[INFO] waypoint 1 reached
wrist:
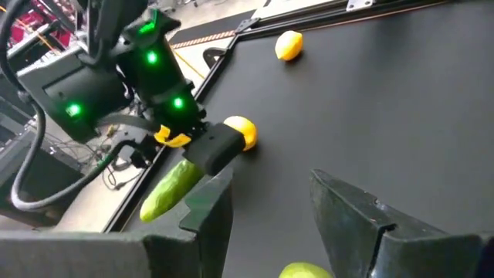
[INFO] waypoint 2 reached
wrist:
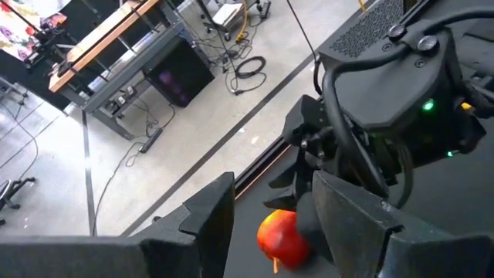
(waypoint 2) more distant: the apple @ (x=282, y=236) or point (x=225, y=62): point (x=225, y=62)
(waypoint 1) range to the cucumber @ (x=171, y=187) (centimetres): 37.2
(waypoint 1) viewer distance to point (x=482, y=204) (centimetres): 23.9
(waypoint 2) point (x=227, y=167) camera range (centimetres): 173.4
